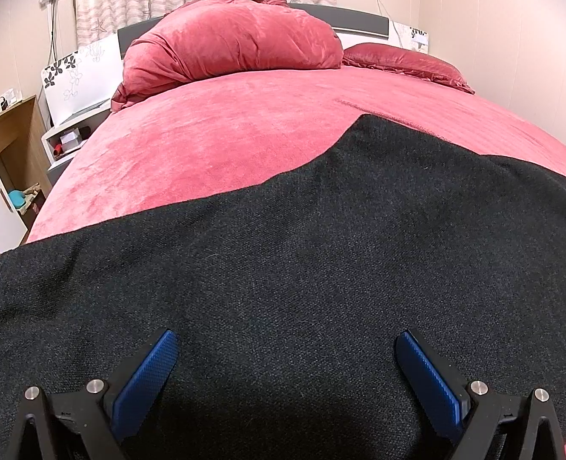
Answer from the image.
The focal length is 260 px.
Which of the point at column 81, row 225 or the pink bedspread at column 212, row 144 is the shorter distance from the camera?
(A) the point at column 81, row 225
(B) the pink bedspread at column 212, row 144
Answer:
(A)
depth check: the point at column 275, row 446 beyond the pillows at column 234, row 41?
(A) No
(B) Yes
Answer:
(A)
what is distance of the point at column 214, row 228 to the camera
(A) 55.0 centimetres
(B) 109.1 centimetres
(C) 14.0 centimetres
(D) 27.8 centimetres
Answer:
(C)
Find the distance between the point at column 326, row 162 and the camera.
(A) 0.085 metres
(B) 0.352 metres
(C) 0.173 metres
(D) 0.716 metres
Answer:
(C)
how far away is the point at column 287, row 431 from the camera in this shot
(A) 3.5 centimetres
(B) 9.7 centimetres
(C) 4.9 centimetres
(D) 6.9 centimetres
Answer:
(D)
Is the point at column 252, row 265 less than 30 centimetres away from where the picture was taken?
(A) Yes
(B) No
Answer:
(A)
